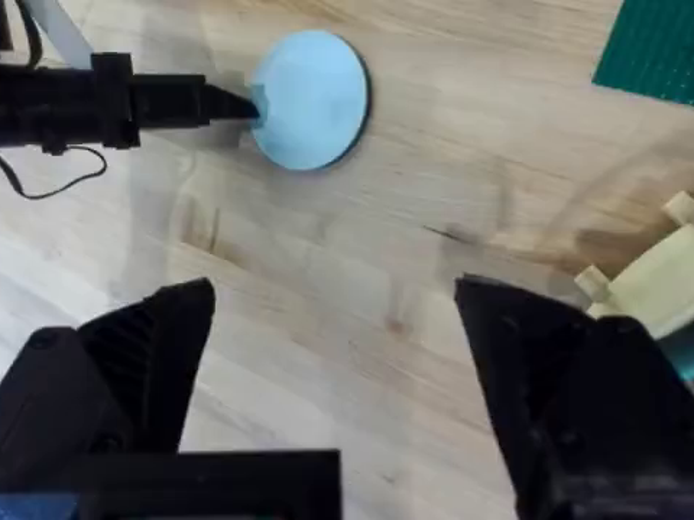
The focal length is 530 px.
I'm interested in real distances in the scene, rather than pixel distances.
[INFO] spatial distance point column 518, row 55 to point column 607, row 62: 5.8 centimeters.
[INFO] measured distance point column 245, row 345 to point column 352, row 356: 11.2 centimeters.
[INFO] point column 346, row 130 ↔ point column 295, row 111 distance: 5.3 centimeters.
[INFO] camera depth of point column 346, row 130: 42.6 centimeters.
